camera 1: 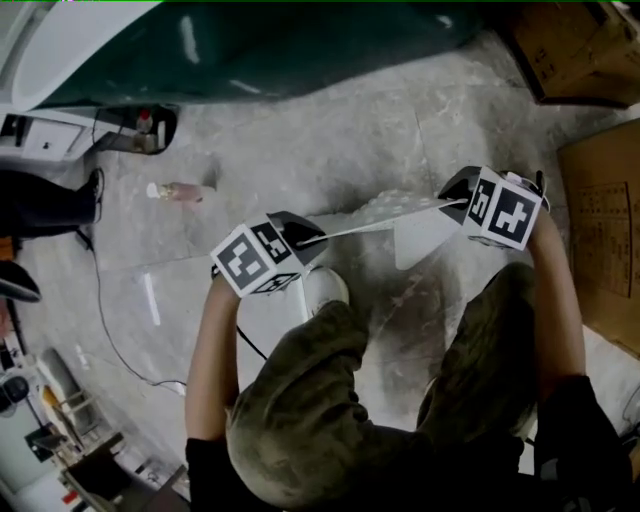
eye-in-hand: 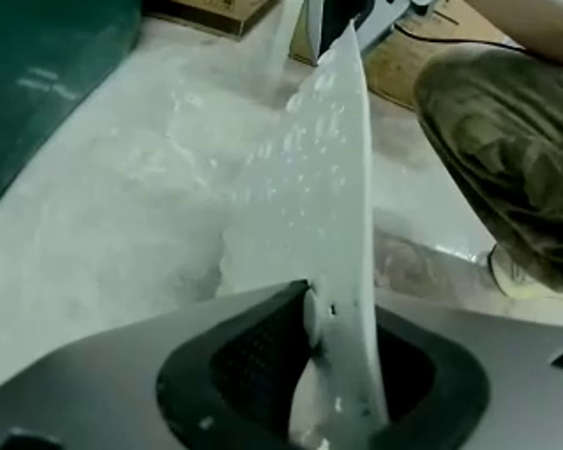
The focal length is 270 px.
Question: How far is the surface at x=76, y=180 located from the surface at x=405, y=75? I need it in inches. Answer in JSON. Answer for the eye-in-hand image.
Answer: {"result_in": 34}

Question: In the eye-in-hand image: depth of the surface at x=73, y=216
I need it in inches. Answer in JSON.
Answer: {"result_in": 15}

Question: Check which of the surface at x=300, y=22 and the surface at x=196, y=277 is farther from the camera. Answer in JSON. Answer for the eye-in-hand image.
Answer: {"result": "surface at x=300, y=22"}

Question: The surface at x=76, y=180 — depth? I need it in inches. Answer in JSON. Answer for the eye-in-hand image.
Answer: {"result_in": 16}

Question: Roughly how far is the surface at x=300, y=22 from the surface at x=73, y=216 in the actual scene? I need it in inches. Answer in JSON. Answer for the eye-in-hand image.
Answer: {"result_in": 28}

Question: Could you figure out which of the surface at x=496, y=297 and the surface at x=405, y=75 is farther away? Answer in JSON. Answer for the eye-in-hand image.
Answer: {"result": "surface at x=405, y=75"}

